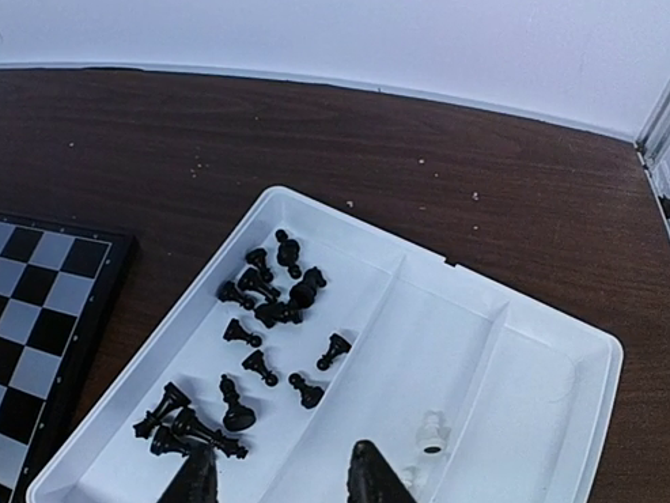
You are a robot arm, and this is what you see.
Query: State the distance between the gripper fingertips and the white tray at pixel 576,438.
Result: 10in
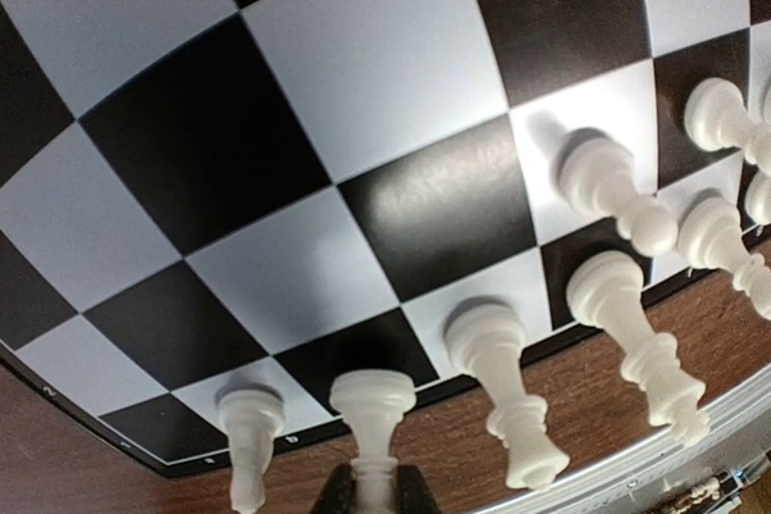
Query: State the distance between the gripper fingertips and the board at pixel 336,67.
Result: 3in
